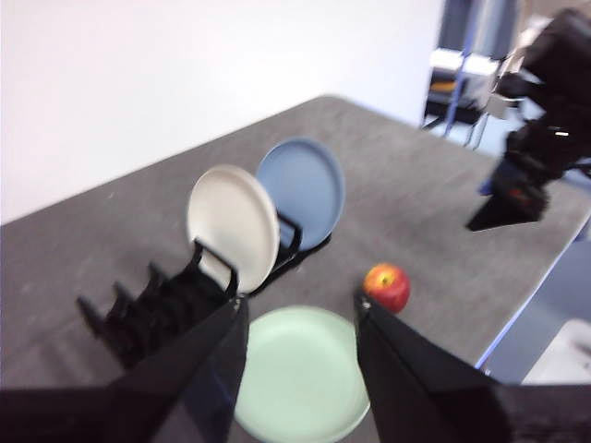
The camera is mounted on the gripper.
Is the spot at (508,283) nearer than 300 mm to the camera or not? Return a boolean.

False

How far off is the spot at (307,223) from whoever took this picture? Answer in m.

It's roughly 0.73 m from the lens.

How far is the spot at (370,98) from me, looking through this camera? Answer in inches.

It's about 58 in away.

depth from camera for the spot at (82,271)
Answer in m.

0.71 m.

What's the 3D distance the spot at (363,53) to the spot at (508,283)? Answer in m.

About 0.89 m apart.

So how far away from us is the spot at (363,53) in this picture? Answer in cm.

132 cm, roughly.

